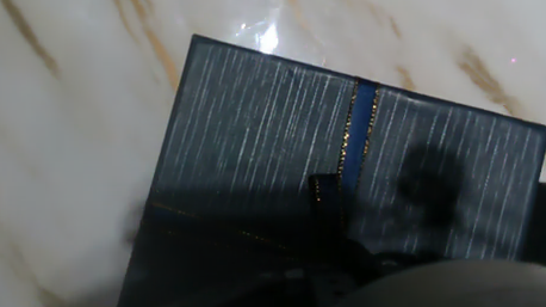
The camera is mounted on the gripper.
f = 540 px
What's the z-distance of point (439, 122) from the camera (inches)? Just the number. 7.2
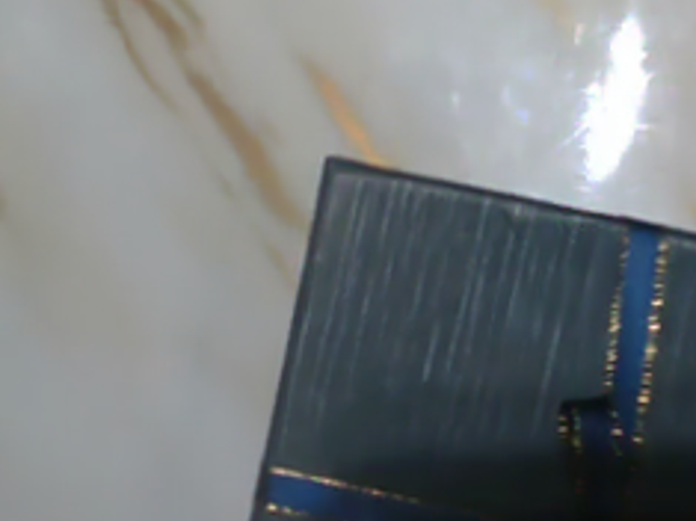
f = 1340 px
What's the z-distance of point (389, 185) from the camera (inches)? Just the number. 11.9
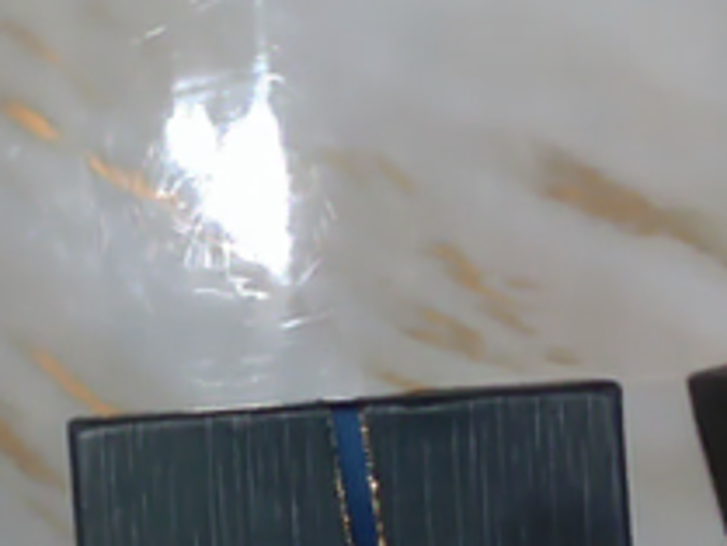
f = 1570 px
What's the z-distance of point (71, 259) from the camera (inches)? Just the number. 17.8
